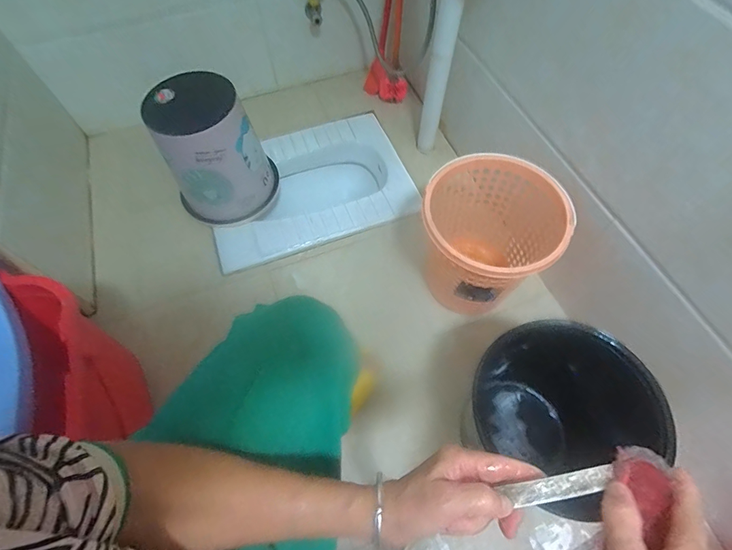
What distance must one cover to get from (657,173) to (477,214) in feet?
1.162

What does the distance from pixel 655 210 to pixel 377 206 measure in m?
0.649

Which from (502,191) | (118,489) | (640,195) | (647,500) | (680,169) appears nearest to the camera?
(118,489)

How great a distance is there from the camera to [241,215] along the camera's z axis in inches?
43.48

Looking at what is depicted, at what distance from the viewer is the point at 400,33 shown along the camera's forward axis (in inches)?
46.00

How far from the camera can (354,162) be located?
1.225 metres

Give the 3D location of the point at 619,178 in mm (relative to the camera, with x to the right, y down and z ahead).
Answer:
(419, -159, 650)

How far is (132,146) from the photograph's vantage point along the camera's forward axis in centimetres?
120.9

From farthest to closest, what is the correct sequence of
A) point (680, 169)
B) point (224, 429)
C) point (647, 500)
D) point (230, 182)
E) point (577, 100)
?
point (230, 182) > point (577, 100) > point (680, 169) > point (224, 429) > point (647, 500)

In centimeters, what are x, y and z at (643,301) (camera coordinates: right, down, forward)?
(48.9, 4.7, 69.3)

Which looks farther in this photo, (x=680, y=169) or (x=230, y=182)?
(x=230, y=182)

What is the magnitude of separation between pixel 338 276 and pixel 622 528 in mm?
807

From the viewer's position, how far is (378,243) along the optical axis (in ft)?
3.380

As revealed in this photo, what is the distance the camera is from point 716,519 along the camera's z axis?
0.662 m

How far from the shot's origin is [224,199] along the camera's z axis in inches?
41.10

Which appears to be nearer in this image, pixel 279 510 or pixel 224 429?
pixel 279 510

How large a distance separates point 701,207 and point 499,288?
311 mm

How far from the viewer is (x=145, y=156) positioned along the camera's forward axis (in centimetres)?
120.5

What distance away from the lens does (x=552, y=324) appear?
585mm

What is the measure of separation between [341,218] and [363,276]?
0.611ft

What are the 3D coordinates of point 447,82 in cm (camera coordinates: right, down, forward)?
(20.5, -48.5, 99.3)

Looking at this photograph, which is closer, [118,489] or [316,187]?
[118,489]

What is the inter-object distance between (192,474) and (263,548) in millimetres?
127
